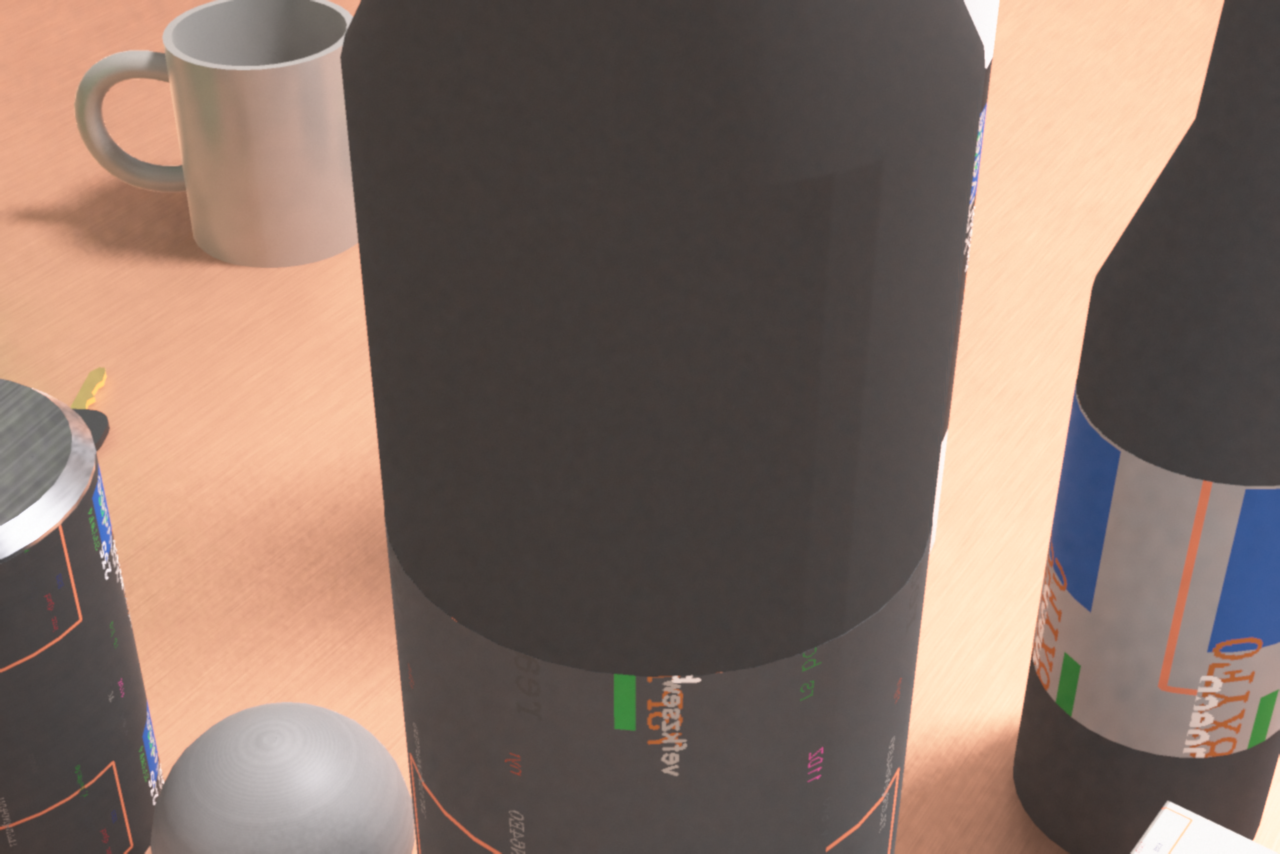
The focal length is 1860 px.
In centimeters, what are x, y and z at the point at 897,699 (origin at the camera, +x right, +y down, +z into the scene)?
(4.1, 4.4, 29.7)

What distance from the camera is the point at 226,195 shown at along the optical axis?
0.65m

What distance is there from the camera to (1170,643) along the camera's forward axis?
0.39 meters

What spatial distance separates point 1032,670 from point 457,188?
25.4 cm

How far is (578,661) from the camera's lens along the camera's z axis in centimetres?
26.5

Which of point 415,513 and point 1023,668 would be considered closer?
point 415,513

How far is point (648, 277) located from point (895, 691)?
99 mm

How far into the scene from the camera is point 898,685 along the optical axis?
29.5 centimetres

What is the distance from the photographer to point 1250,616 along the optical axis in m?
0.39

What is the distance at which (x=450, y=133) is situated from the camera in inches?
8.94

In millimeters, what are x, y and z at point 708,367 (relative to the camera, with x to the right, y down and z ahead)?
(9, -7, 235)

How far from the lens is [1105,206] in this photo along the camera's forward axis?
2.307 feet

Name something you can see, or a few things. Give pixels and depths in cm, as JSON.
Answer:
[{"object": "mug", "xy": [245, 128], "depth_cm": 63.3}]

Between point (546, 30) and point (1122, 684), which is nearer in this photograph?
point (546, 30)

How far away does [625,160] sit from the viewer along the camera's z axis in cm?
22.0

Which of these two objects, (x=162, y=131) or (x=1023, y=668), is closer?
(x=1023, y=668)

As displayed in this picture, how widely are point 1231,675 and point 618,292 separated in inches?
8.81

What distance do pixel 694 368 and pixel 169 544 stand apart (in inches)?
13.21
